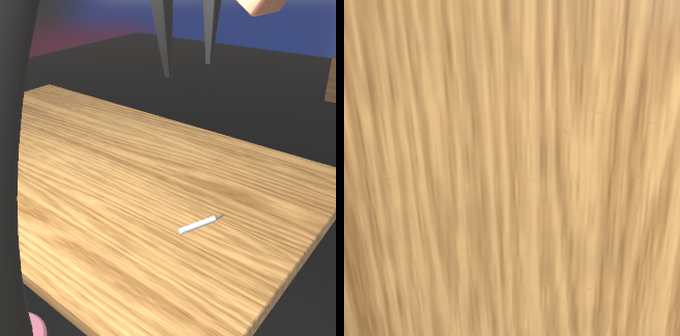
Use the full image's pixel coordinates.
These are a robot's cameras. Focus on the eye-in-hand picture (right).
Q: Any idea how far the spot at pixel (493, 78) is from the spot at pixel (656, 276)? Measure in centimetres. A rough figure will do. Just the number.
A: 20
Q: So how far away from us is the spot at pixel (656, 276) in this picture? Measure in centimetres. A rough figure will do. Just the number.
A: 55
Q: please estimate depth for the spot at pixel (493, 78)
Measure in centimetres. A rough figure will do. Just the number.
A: 44
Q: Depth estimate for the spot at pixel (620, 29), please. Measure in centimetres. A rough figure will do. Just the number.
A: 42
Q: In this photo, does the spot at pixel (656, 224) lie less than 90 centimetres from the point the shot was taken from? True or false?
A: True
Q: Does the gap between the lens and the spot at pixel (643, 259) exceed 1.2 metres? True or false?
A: False
